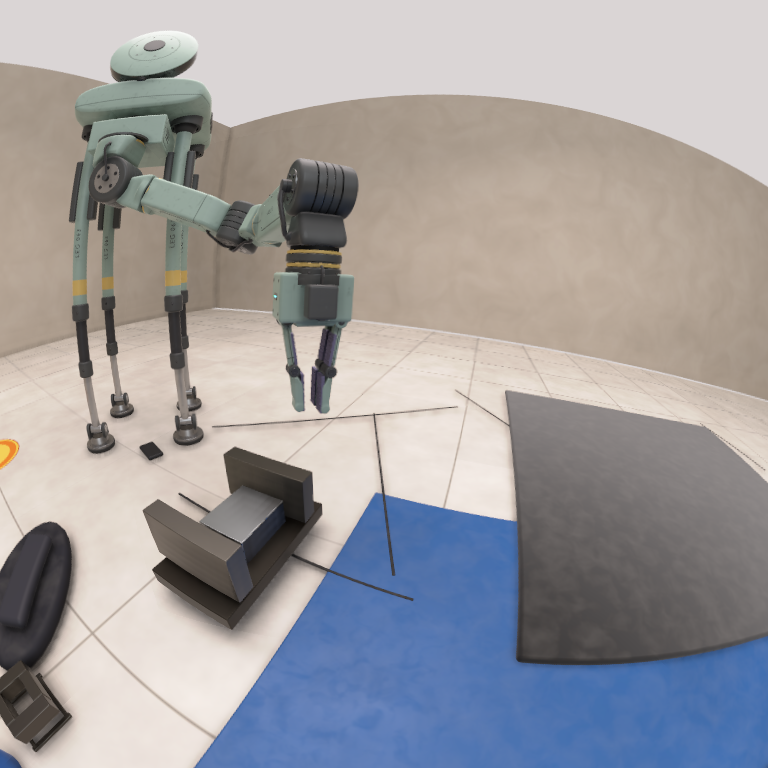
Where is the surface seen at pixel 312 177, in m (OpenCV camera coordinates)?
(-0.073, -0.210, 0.288)

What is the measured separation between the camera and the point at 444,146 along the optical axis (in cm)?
260.9

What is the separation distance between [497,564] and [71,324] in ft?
11.425

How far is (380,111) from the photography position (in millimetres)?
2646

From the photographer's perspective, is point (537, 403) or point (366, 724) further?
point (537, 403)

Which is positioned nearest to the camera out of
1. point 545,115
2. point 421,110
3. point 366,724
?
point 366,724

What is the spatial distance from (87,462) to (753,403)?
15.421ft

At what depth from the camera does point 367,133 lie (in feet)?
9.066

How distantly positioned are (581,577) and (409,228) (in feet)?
10.211

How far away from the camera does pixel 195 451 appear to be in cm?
81.5

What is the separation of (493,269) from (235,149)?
3497mm

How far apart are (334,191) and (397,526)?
59.3cm

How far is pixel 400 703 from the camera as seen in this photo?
0.930 ft

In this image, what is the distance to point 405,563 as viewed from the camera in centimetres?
53.6

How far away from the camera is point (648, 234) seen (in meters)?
2.242

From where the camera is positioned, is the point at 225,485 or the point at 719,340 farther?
the point at 719,340

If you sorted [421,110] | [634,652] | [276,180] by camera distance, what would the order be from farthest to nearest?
[276,180] > [421,110] > [634,652]

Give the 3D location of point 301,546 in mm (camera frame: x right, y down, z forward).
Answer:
(-155, 305, 561)

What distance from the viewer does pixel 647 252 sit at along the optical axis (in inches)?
90.52

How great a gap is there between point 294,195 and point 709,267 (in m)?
3.945

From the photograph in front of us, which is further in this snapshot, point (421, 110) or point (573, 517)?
point (421, 110)

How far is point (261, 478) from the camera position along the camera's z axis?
20.69 inches

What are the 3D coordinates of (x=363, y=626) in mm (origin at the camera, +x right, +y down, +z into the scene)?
(-30, 360, 403)
